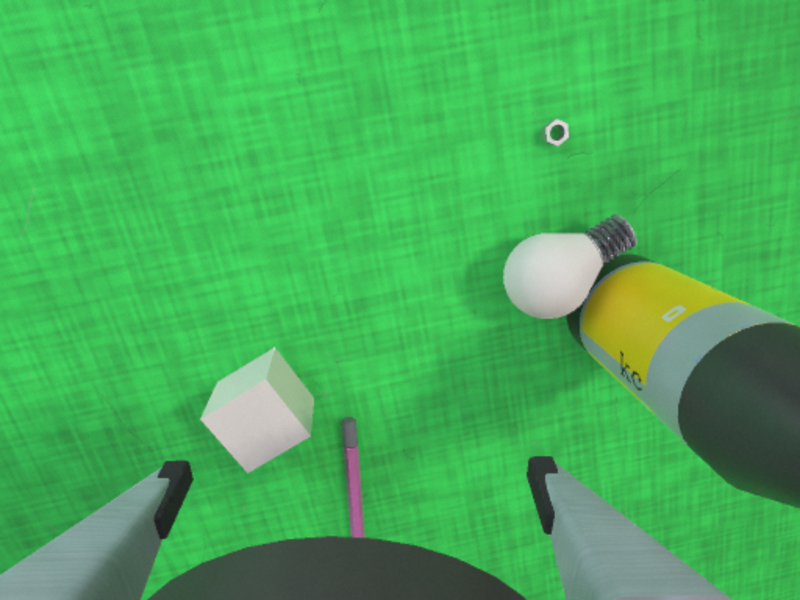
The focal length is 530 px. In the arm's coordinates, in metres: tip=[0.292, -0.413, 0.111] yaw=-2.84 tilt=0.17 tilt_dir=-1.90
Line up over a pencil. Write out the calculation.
Pencil: pixel (353, 477)
Spot straight below the gripper: (351, 319)
Offset right in the picture: about -0.002 m
Offset up in the picture: about -0.083 m
Picture right, in the arm's axes = (cos(yaw), sin(yaw)) = (cos(-2.84), sin(-2.84)) = (-0.955, -0.297)
Picture up, in the arm's axes = (-sin(yaw), cos(yaw)) = (0.297, -0.955)
Move = offset right * picture right + offset up * picture up = -0.002 * (-0.955, -0.297) + (-0.083) * (0.297, -0.955) = (-0.023, 0.080) m
Target = tip + move = (0.292, -0.413) + (-0.023, 0.080) = (0.269, -0.333) m
Length of the move = sqrt((-0.023)^2 + 0.080^2) = 0.083 m
Already lined up (within 0.02 m)? 0.083 >= 0.02, so no
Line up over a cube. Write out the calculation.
Cube: pixel (260, 411)
Spot straight below the gripper: (351, 319)
Offset right in the picture: about -0.040 m
Offset up in the picture: about -0.027 m
Picture right, in the arm's axes = (cos(yaw), sin(yaw)) = (cos(-2.84), sin(-2.84)) = (-0.955, -0.297)
Picture up, in the arm's axes = (-sin(yaw), cos(yaw)) = (0.297, -0.955)
Move = offset right * picture right + offset up * picture up = -0.040 * (-0.955, -0.297) + (-0.027) * (0.297, -0.955) = (0.030, 0.038) m
Target = tip + move = (0.292, -0.413) + (0.030, 0.038) = (0.322, -0.375) m
Length of the move = sqrt(0.030^2 + 0.038^2) = 0.048 m
Already lined up (within 0.02 m)? 0.048 >= 0.02, so no
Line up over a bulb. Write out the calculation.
Bulb: pixel (563, 266)
Spot straight below the gripper: (351, 319)
Offset right in the picture: about 0.084 m
Offset up in the picture: about 0.032 m
Picture right, in the arm's axes = (cos(yaw), sin(yaw)) = (cos(-2.84), sin(-2.84)) = (-0.955, -0.297)
Picture up, in the arm's axes = (-sin(yaw), cos(yaw)) = (0.297, -0.955)
Move = offset right * picture right + offset up * picture up = 0.084 * (-0.955, -0.297) + 0.032 * (0.297, -0.955) = (-0.071, -0.056) m
Target = tip + move = (0.292, -0.413) + (-0.071, -0.056) = (0.221, -0.469) m
Length of the move = sqrt((-0.071)^2 + (-0.056)^2) = 0.090 m
Already lined up (within 0.02 m)? 0.090 >= 0.02, so no
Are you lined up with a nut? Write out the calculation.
Nut: pixel (561, 135)
Spot straight below the gripper: (351, 319)
Offset right in the picture: about 0.093 m
Offset up in the picture: about 0.082 m
Picture right, in the arm's axes = (cos(yaw), sin(yaw)) = (cos(-2.84), sin(-2.84)) = (-0.955, -0.297)
Picture up, in the arm's axes = (-sin(yaw), cos(yaw)) = (0.297, -0.955)
Move = offset right * picture right + offset up * picture up = 0.093 * (-0.955, -0.297) + 0.082 * (0.297, -0.955) = (-0.064, -0.106) m
Target = tip + move = (0.292, -0.413) + (-0.064, -0.106) = (0.228, -0.519) m
Length of the move = sqrt((-0.064)^2 + (-0.106)^2) = 0.124 m
Lined up (within 0.02 m)? 0.124 >= 0.02, so no
